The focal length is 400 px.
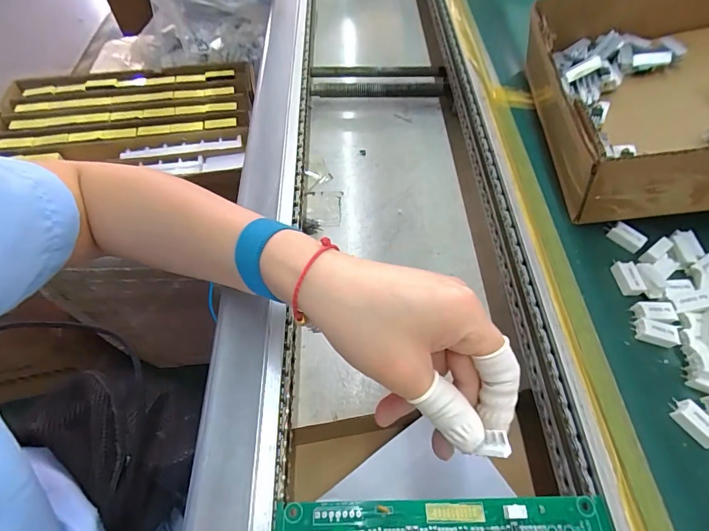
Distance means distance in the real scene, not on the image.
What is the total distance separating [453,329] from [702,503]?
0.636ft

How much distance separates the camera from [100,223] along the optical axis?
272 millimetres

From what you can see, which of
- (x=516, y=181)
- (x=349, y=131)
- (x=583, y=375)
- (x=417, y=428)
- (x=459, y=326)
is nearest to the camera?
(x=459, y=326)

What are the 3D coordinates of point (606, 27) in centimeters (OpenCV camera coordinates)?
(26.1, -24.7, 41.3)

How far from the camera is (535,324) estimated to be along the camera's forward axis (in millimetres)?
300

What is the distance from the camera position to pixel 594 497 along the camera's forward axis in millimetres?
235

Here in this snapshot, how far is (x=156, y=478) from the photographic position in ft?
1.06

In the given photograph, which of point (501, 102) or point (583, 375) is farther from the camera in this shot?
point (501, 102)

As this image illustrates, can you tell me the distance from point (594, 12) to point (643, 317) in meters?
0.31

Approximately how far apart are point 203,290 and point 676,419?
2.121 feet

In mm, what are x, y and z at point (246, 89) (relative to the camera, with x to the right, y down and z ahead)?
(-161, -264, 597)

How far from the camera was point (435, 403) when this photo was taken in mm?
190

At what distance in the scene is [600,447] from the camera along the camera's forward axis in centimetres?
24.4

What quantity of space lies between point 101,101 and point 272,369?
21.68 inches

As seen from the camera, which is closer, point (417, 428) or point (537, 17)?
point (417, 428)

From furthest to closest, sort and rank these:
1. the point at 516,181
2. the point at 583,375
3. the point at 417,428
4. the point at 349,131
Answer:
the point at 349,131, the point at 516,181, the point at 417,428, the point at 583,375

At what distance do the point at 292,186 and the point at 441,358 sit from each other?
21.7 cm

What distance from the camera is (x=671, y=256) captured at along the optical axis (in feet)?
1.02

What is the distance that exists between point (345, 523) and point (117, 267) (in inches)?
22.49

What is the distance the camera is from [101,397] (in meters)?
0.35

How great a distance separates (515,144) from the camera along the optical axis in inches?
15.02

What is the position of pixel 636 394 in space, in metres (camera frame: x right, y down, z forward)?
(0.182, 0.083, 0.257)

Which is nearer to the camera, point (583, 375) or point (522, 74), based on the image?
point (583, 375)
